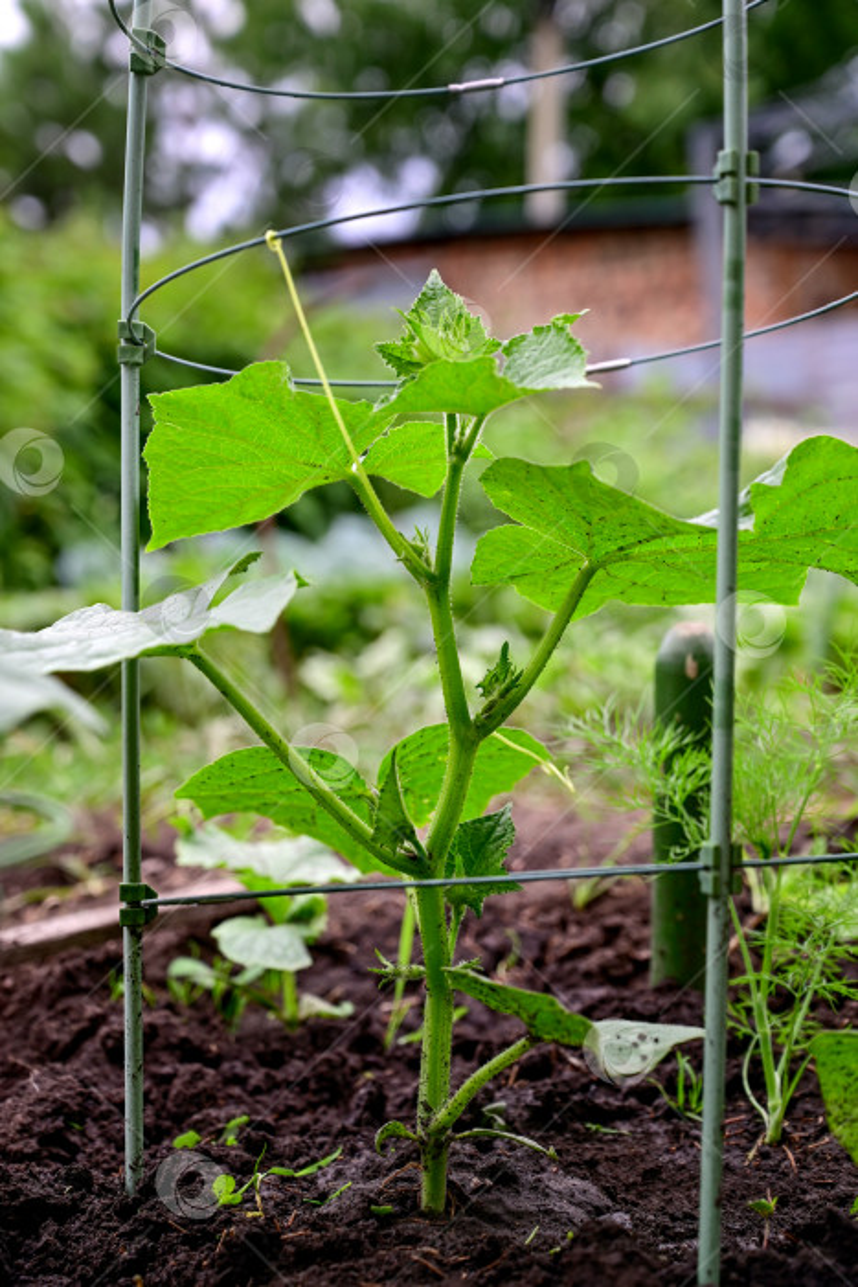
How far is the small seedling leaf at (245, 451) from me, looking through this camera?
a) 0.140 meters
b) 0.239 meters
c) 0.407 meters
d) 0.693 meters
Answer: d)
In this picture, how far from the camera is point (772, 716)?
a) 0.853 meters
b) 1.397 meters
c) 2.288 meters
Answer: a)
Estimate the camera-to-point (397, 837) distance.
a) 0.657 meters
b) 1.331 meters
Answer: a)
